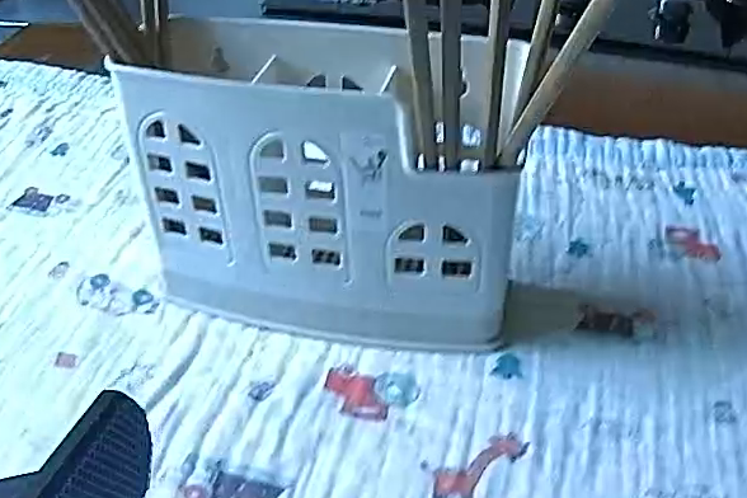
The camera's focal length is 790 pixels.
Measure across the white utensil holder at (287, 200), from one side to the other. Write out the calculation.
Real span ≈ 15.6 cm
Edges: (298, 330), (320, 25)
Span in pixels = √((320 - 298)² + (330 - 25)²) = 306 px
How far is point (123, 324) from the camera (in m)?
0.394
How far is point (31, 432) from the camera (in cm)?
32.4
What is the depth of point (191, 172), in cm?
35.9
